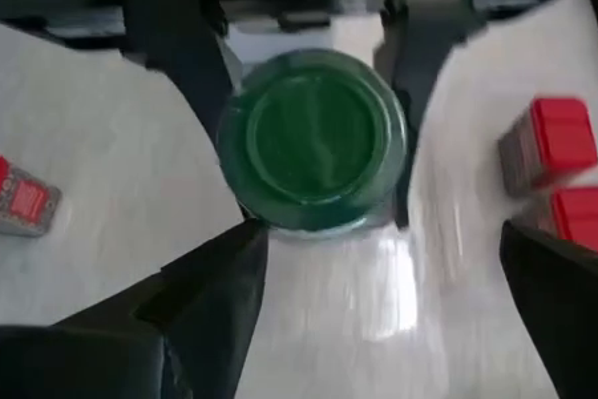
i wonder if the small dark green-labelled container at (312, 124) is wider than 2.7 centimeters yep
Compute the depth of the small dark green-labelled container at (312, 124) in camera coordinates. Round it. 4 inches
